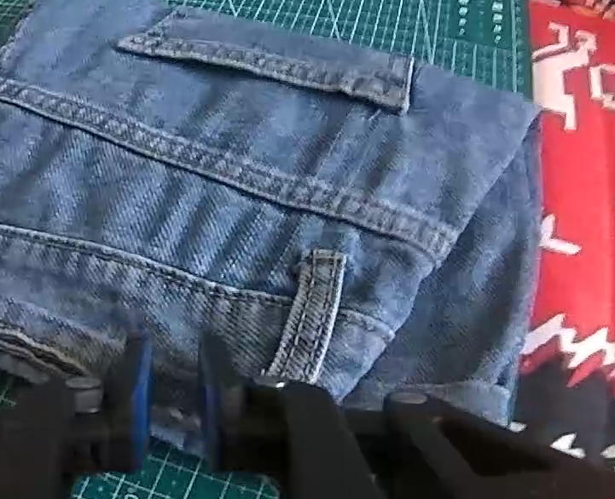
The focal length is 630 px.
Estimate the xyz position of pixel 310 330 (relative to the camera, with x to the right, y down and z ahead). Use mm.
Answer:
(1, 23, 178)

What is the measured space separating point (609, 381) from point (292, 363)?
0.12 metres

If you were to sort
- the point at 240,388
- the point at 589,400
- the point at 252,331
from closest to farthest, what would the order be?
the point at 240,388 → the point at 252,331 → the point at 589,400

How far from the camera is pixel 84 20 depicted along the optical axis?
0.873ft

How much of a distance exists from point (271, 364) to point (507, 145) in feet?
0.41

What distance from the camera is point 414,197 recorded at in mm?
211

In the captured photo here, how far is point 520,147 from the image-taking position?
0.797 feet

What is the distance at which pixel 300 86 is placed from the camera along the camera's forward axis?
0.779ft

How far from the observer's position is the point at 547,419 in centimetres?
19.7

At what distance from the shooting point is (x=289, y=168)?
0.22 m

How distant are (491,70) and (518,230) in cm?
10.6

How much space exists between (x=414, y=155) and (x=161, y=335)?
0.347 feet

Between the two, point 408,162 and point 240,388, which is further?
point 408,162

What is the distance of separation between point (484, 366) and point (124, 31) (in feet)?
0.68

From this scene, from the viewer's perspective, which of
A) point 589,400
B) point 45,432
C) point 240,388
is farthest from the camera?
point 589,400

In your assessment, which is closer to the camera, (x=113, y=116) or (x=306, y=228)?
(x=306, y=228)

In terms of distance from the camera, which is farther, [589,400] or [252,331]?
[589,400]

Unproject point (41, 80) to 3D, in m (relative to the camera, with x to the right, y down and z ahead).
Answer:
(-0.110, -0.071, 0.241)

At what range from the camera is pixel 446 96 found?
23.8 cm

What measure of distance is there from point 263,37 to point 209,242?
108mm

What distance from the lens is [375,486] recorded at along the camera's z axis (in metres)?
0.07

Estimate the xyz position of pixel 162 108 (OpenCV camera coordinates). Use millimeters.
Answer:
(-54, -54, 231)

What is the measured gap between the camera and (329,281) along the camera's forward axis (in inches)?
7.48
